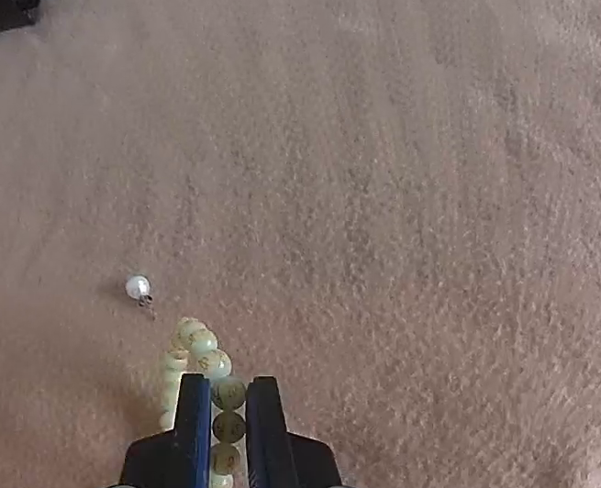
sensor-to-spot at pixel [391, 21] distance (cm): 25.1
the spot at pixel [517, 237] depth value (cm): 18.9
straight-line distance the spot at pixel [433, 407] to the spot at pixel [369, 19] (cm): 17.9
